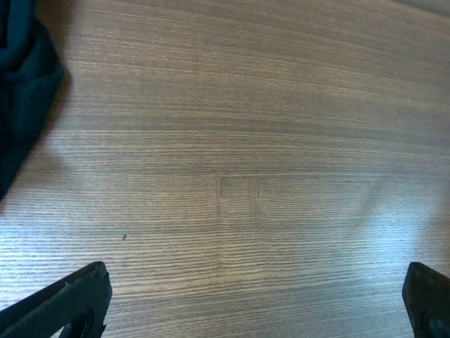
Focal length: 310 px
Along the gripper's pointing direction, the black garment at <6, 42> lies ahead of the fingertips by 17.8 cm.
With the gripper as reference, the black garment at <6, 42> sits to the left.
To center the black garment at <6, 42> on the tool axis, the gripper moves 19.3 cm left and 5.8 cm up.
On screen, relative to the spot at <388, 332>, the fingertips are higher.
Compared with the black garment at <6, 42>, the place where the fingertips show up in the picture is lower.
